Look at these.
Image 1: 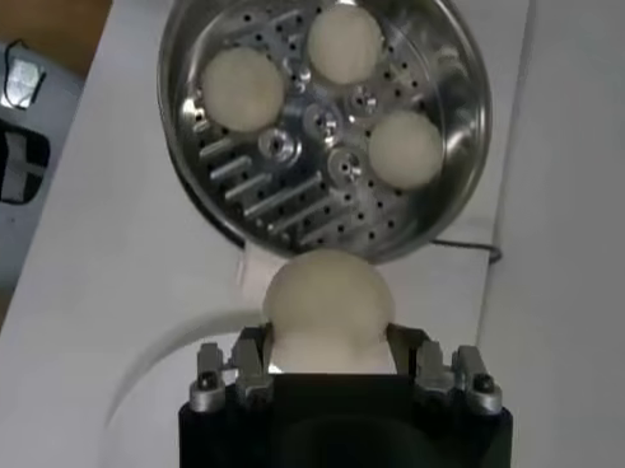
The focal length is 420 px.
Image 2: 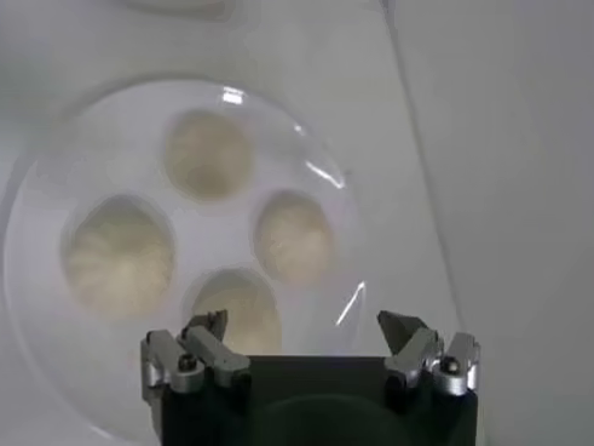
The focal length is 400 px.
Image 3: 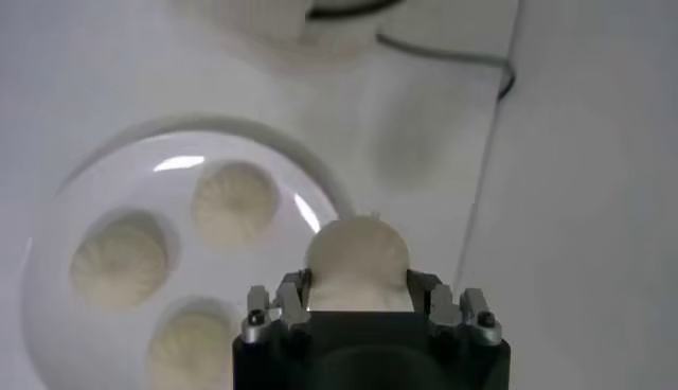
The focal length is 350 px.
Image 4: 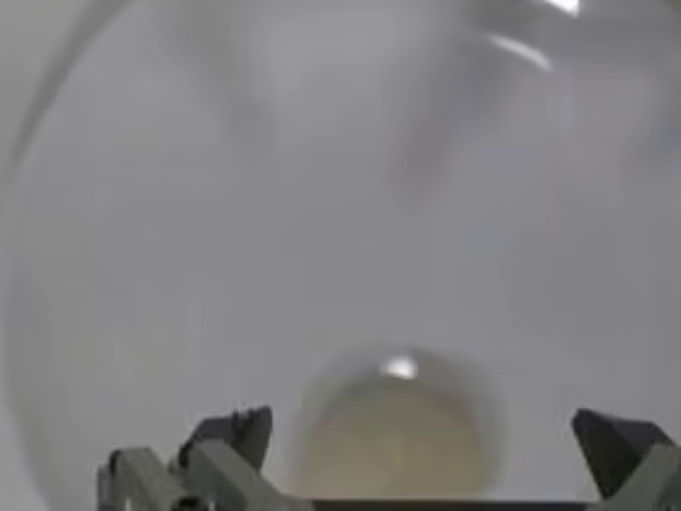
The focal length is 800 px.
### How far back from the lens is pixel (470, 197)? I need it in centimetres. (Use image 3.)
approx. 48.8 centimetres

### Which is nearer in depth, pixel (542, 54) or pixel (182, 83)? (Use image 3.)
pixel (182, 83)

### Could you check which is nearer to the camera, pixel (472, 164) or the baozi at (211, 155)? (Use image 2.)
the baozi at (211, 155)

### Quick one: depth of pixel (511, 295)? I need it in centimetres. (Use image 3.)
approx. 50.6 centimetres

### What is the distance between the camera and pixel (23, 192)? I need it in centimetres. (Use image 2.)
approx. 27.8 centimetres

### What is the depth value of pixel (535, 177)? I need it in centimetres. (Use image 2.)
approx. 41.8 centimetres

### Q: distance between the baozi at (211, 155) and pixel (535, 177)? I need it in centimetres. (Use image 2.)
approx. 33.3 centimetres

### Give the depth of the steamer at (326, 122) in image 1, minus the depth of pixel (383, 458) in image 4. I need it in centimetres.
9.4 centimetres

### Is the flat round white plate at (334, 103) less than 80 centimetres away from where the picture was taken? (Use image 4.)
yes

